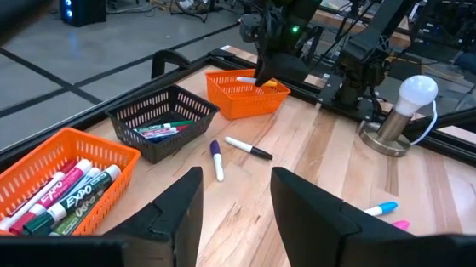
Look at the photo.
1. For alignment with the black basket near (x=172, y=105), what lateral step should the arm take, in mm? Roughly is fine.
Left: 93 mm
2. How far past the fingertips, in the pointing direction, is the black basket, in mm? Roughly is fine.
420 mm
3. how far do I still have to push forward to be even with the green marker near (x=160, y=126)
[mm] Roughly is fine.
356 mm
4. lateral offset of the green marker near (x=160, y=126) from the gripper fingers, in mm? Roughly is fine.
Left: 105 mm
